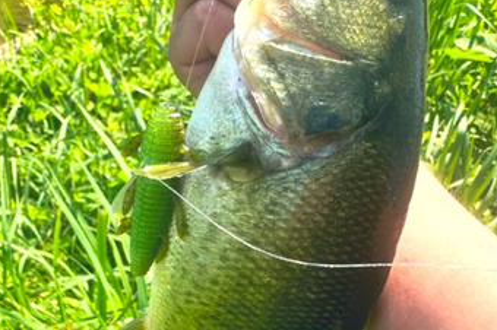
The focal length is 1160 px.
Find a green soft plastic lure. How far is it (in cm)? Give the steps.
Location: (155, 192)
Endpoints: (141, 275), (167, 111)
Apparent span = √((167 − 141)² + (275 − 111)²) = 166 px
Physical span ≈ 7.0 cm
Distance = focal length × physical span / apparent span = 1160 × 7.0 / 166 = 48.9 cm
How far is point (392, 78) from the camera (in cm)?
47.6
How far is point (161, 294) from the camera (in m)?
0.500
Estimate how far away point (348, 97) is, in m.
0.477
